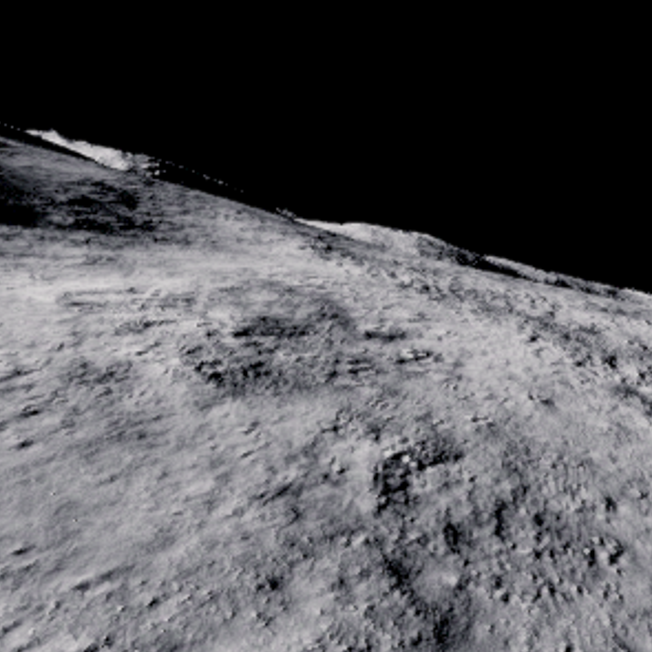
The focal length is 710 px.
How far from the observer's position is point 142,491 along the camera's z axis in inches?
551

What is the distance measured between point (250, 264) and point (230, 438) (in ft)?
116

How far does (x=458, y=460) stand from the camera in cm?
1749

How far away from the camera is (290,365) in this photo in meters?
23.6

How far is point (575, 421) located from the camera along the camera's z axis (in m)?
22.4

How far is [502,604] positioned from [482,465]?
19.8ft

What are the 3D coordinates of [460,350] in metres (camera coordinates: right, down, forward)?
(6.03, 1.13, 30.55)

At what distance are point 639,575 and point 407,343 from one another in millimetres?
17912

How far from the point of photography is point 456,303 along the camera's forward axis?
153ft

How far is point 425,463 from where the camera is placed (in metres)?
17.1

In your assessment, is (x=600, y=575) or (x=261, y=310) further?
(x=261, y=310)

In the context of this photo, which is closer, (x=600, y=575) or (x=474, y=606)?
(x=474, y=606)

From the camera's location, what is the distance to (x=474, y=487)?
1605 centimetres

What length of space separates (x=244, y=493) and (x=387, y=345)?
15.4 metres

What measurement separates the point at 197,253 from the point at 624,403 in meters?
34.0

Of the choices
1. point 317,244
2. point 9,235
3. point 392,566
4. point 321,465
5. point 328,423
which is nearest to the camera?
point 392,566

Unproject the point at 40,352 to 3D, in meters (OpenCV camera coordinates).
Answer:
(-7.36, 0.80, 20.96)

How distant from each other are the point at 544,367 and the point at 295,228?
55.9m

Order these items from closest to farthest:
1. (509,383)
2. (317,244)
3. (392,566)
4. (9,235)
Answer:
(392,566), (509,383), (9,235), (317,244)

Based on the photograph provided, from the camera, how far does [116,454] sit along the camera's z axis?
50.4 feet

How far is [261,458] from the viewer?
16.1m

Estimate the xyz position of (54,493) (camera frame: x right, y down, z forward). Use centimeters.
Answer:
(-456, 298, 1345)

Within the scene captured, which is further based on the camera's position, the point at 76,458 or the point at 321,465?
the point at 321,465
